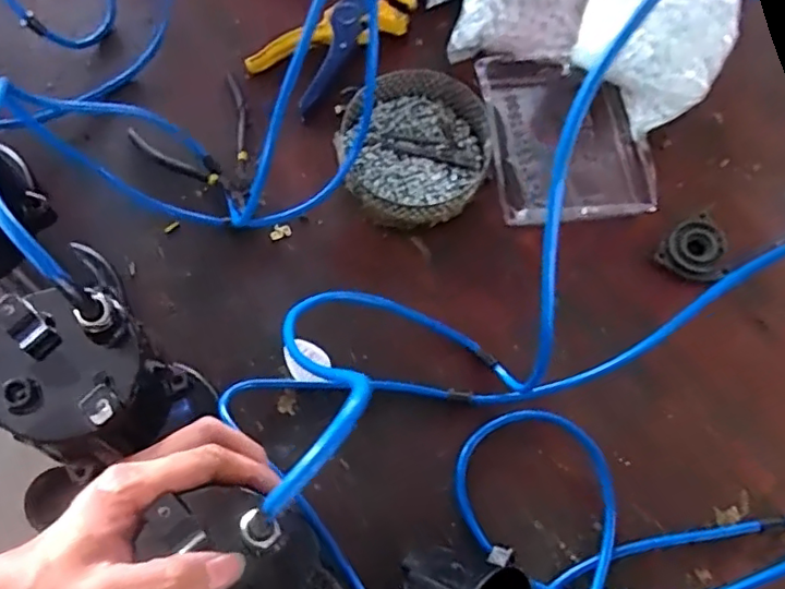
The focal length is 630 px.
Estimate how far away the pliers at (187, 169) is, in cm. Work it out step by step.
Opposite edges: (228, 75), (228, 196)
Physical span across the line of sight: about 11.6 cm
Span in the image = 196 - 75 = 121 px
Depth = focal length * physical span / span in the image = 630 * 11.6 / 121 = 60.4 cm
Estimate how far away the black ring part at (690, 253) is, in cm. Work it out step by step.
Opposite edges: (656, 250), (726, 249)
Physical span across the line of sight: about 6.5 cm
Span in the image = sqrt((726 - 656)^2 + (250 - 249)^2) = 70 px
Depth = focal length * physical span / span in the image = 630 * 6.5 / 70 = 58.5 cm
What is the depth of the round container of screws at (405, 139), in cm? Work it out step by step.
Opposite edges: (412, 69), (412, 230)
Physical span across the line of sight: about 15.1 cm
Span in the image = 230 - 69 = 161 px
Depth = focal length * physical span / span in the image = 630 * 15.1 / 161 = 59.1 cm
